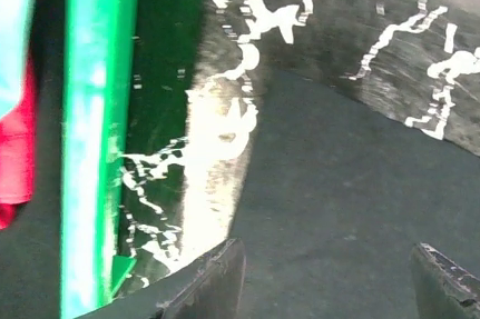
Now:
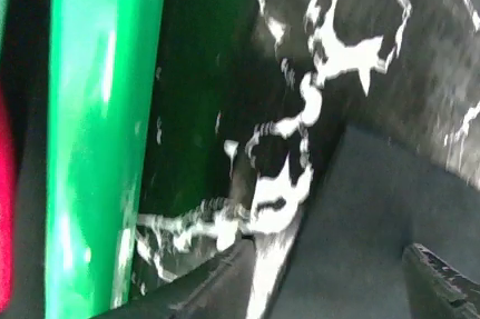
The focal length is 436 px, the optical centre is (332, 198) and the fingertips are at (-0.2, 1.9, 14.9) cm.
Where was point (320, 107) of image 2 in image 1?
[258, 56]
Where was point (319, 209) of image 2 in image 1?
[261, 137]
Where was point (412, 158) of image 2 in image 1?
[329, 92]
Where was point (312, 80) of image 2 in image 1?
[248, 37]
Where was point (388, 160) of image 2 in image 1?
[311, 94]
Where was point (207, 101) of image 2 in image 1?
[172, 57]
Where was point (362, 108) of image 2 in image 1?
[287, 56]
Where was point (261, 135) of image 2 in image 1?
[213, 81]
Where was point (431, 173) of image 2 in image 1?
[344, 103]
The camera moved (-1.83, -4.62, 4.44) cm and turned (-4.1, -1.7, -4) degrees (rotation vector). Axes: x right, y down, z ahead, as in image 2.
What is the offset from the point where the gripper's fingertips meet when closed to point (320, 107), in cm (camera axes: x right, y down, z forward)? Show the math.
In image 1: (258, 56)
Lens distortion: small
Without the rotation = (258, 56) rotated by (4.1, 1.7, 4) degrees = (281, 17)
Shift in y = 17 - 107 = -90 px
Pixels from centre = 17 - 198 = -181 px
Depth = (focal length * move down - pixels from centre * move ahead) / shift = (436 * (-4.62) - (-181) * 4.44) / (-90) = (-2014.32 - (-803.64)) / (-90) = -1210.68 / (-90) = 13.5 cm
Right of the camera = (x - centre x) * depth / focal length = (320 - 332) * 13.5 / 436 = -0.4 cm
Down from the camera = (y - centre y) * depth / focal length = (107 - 198) * 13.5 / 436 = -2.8 cm
Offset = (right, down, depth) - fingertips = (-0.4, -2.8, 13.5) - (-0.2, 1.9, 14.9) = (-0.2, -4.7, -1.4) cm
Would closing now pinch that exact spot? no
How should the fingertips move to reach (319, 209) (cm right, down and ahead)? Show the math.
In image 1: (261, 137)
Lens distortion: small
Without the rotation = (261, 137) rotated by (4.1, 1.7, 4) degrees = (279, 101)
Shift in y = 101 - 209 = -108 px
Pixels from centre = 101 - 198 = -97 px
Depth = (focal length * move down - pixels from centre * move ahead) / shift = (436 * (-4.62) - (-97) * 4.44) / (-108) = (-2014.32 - (-430.68)) / (-108) = -1583.64 / (-108) = 14.7 cm
Right of the camera = (x - centre x) * depth / focal length = (319 - 332) * 14.7 / 436 = -0.4 cm
Down from the camera = (y - centre y) * depth / focal length = (209 - 198) * 14.7 / 436 = 0.4 cm
Offset = (right, down, depth) - fingertips = (-0.4, 0.4, 14.7) - (-0.2, 1.9, 14.9) = (-0.2, -1.5, -0.2) cm
Would closing now pinch that exact spot? maybe
